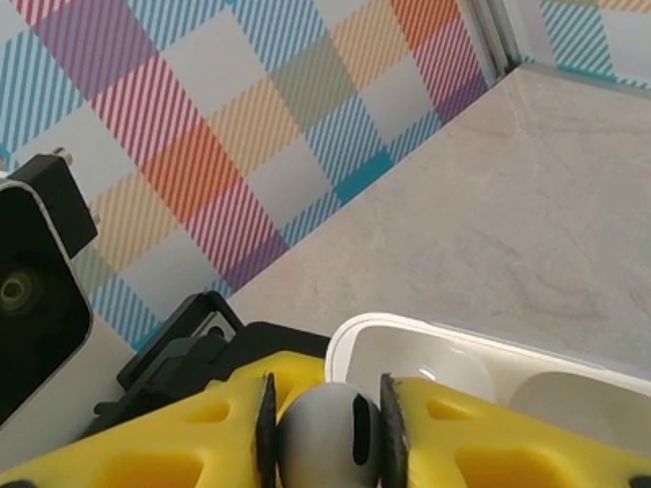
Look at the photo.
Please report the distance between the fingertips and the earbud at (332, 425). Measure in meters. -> approx. 0.008 meters
